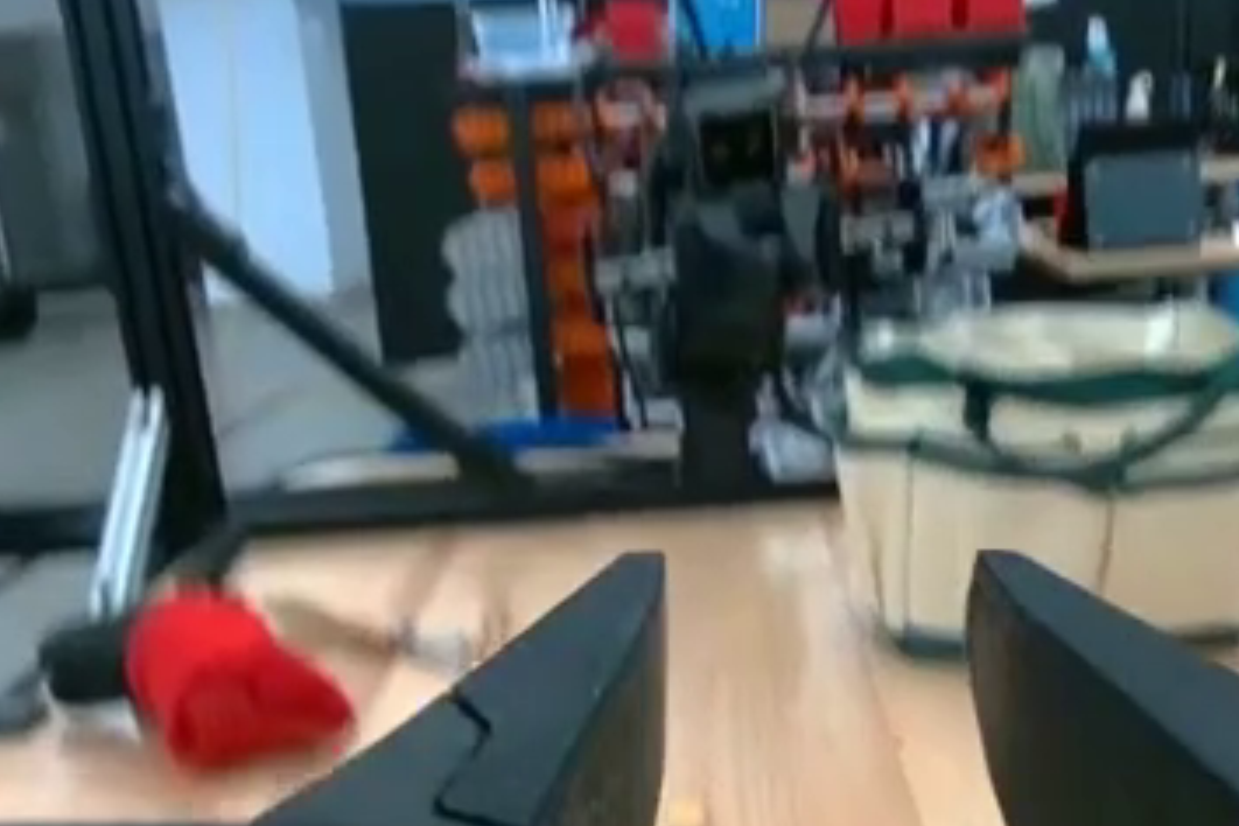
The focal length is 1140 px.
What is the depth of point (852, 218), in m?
0.608
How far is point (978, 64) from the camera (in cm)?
217.7
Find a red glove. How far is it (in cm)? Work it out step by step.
Location: (243, 705)
Edges: (168, 744), (275, 638)
Apparent span = √((275 − 168)² + (744 − 638)²) = 151 px
Actual span ≈ 6.1 cm
Depth = focal length × actual span ÷ apparent span = 1140 × 6.1 ÷ 151 = 46.1 cm
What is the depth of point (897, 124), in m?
2.199
